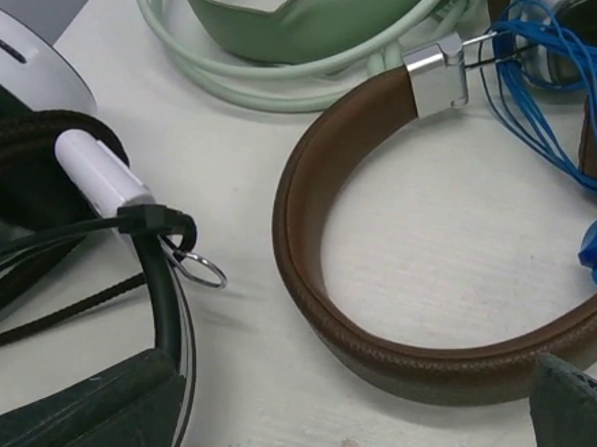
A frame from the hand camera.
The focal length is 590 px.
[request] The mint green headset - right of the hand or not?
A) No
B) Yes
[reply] A
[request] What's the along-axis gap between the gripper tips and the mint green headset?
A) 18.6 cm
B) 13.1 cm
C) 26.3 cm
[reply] A
